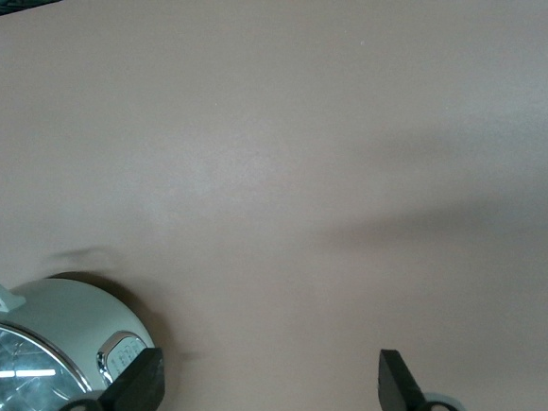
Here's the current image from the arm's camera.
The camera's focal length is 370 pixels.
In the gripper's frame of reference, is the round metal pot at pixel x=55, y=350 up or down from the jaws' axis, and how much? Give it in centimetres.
6.8 down
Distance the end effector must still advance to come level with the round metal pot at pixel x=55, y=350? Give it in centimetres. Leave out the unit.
17.8
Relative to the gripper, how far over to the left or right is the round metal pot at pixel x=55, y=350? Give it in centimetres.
21.9 left
